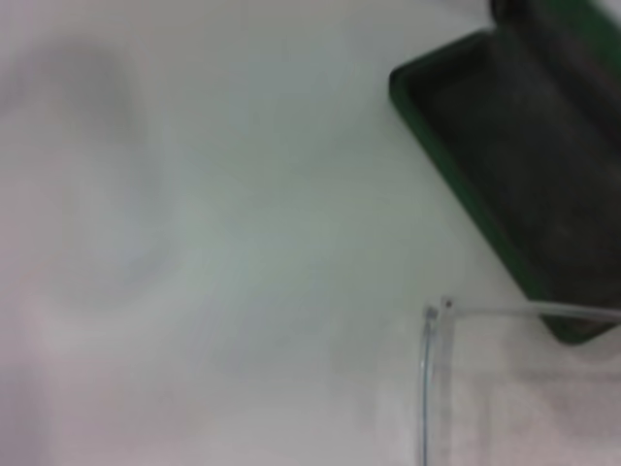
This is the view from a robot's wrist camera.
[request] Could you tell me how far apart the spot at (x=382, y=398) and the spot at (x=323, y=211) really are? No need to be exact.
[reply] 96 millimeters.
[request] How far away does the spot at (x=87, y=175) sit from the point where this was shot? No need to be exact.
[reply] 313 millimeters.
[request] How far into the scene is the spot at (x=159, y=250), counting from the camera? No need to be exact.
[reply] 294 millimeters.
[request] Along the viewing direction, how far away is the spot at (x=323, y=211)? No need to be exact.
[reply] 298 millimeters.
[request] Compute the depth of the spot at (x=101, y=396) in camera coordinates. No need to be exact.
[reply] 266 millimeters.
